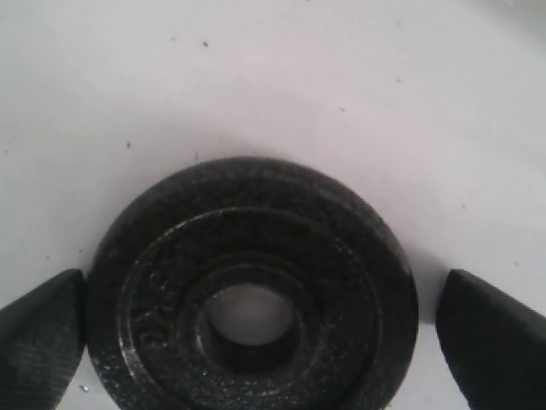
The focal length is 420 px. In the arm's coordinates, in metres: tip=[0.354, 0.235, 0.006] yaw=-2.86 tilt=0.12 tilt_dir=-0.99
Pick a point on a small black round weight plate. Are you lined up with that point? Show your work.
Small black round weight plate: at (271, 225)
Where the gripper would land: (269, 297)
Offset right in the image: about 0.000 m
Offset up in the image: about 0.024 m
Image right, in the arm's axes = (cos(yaw), sin(yaw)) = (cos(-2.86), sin(-2.86)) = (-0.961, -0.278)
Image up, in the arm's axes = (-sin(yaw), cos(yaw)) = (0.278, -0.961)
Move = offset right * image right + offset up * image up = 0.000 * (-0.961, -0.278) + 0.024 * (0.278, -0.961) = (0.007, -0.023) m
Target = tip + move = (0.354, 0.235) + (0.007, -0.023) = (0.361, 0.212) m
Distance to move = sqrt(0.007^2 + (-0.023)^2) = 0.024 m
Lined up (within 0.02 m)? 0.024 >= 0.02, so no
